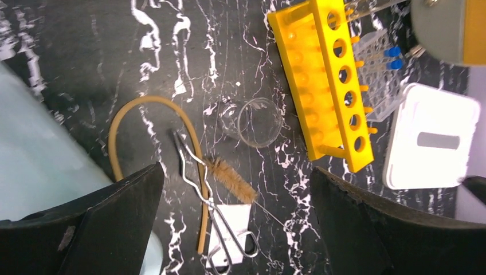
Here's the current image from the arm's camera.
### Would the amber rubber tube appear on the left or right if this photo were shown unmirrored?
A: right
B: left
B

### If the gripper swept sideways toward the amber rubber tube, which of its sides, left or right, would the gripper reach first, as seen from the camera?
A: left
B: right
B

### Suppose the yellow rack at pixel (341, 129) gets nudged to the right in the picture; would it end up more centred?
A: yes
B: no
B

